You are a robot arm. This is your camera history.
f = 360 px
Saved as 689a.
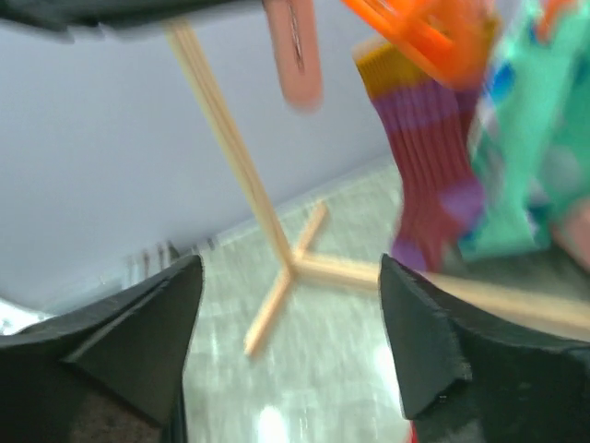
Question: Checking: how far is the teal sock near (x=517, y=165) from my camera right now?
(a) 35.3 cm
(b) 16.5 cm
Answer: (a)

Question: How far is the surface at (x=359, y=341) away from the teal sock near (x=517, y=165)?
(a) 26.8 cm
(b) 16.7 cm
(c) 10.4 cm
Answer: (a)

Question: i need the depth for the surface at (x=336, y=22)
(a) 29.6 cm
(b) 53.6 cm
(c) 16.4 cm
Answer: (b)

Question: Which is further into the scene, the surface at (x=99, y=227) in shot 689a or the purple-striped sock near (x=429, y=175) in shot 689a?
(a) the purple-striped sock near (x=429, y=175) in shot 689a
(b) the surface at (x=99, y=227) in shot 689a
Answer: (b)

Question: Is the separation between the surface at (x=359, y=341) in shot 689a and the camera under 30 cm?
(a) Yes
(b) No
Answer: (b)

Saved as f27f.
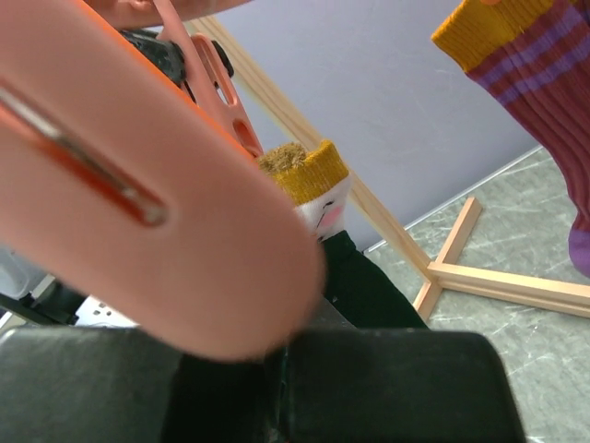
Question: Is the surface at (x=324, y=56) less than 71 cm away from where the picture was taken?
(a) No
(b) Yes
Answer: (b)

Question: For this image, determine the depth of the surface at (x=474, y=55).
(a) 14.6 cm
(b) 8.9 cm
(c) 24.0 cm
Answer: (c)

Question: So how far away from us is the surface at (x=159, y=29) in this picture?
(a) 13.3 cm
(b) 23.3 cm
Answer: (a)

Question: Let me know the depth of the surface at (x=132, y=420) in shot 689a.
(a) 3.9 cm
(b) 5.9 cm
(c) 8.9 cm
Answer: (c)

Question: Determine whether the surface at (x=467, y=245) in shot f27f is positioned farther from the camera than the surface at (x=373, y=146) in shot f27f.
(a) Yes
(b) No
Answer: (b)

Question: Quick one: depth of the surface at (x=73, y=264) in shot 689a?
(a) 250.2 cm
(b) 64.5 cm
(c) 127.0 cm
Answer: (b)

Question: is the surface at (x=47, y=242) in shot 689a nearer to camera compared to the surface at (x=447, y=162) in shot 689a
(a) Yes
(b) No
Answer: (b)

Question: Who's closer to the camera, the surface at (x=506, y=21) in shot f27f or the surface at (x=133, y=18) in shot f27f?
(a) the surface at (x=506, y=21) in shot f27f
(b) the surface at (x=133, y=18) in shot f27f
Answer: (b)

